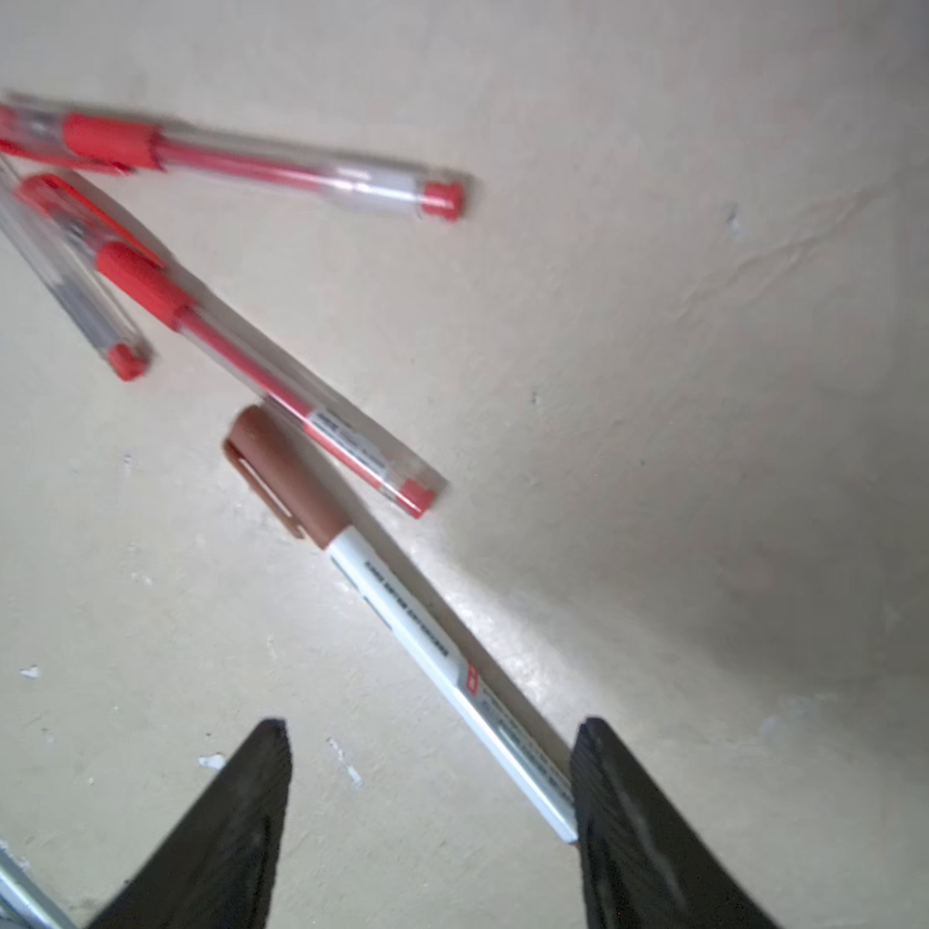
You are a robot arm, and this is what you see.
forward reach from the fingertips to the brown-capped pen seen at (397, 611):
0.05 metres
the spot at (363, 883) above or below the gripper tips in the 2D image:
below
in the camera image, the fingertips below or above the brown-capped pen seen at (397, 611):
below
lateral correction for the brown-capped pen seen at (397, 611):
left
